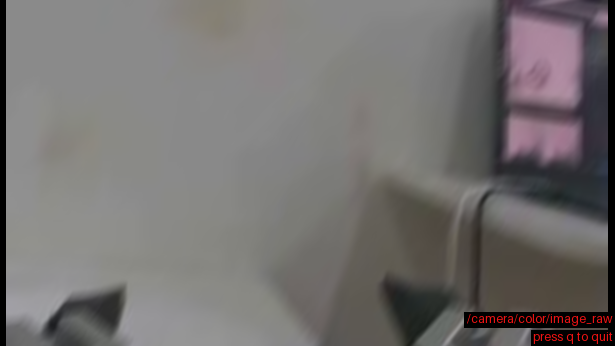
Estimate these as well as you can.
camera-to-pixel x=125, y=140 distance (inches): 29.1
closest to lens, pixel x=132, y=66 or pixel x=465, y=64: pixel x=132, y=66
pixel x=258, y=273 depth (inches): 32.3
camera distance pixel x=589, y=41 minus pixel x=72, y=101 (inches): 6.5
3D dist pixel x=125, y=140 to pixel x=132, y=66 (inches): 3.4
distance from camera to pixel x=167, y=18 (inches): 28.9
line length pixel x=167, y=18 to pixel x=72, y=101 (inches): 5.8
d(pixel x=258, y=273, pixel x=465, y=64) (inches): 15.3
